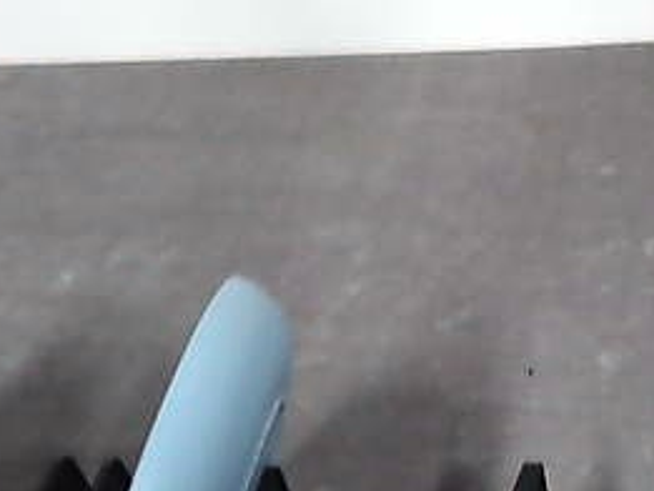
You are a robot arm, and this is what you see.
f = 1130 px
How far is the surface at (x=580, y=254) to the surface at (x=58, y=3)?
44.5 cm.

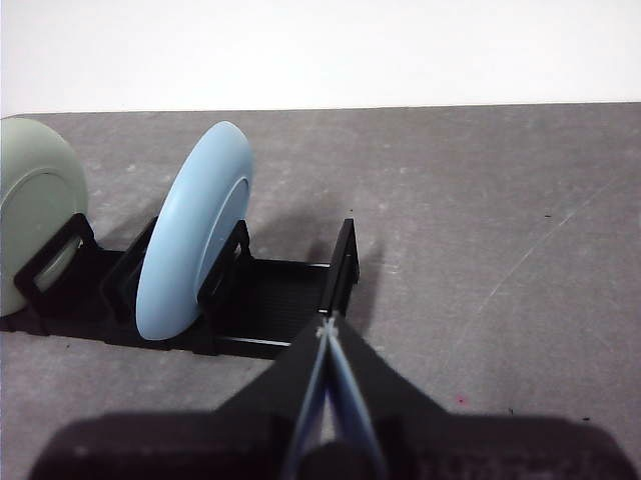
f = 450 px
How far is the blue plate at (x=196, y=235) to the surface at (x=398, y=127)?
47.7 cm.

